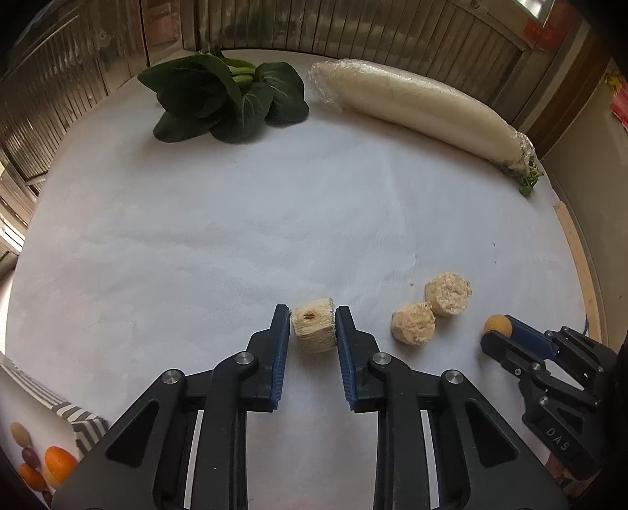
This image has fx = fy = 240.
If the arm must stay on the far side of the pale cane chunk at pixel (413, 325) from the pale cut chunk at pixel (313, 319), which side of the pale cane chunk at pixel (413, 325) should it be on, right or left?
right

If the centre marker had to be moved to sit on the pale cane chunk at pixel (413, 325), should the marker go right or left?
right

